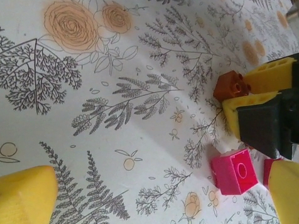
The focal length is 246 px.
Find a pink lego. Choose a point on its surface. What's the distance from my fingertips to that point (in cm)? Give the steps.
Where the fingertips would meet: pixel (162, 175), depth ≈ 9.4 cm
Pink lego: pixel (235, 171), depth ≈ 20.5 cm
Ahead = object depth − fingertip depth = 20.5 − 9.4 = 11.1 cm
Right of the fingertips ≈ 6.4 cm
Down from the fingertips ≈ 3.7 cm
Distance = √(ahead² + right² + down²) = √(11.1² + 6.4² + 3.7²) = 13.3 cm
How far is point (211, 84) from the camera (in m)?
0.260
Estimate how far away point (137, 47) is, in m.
0.206
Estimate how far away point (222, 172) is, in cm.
20.7
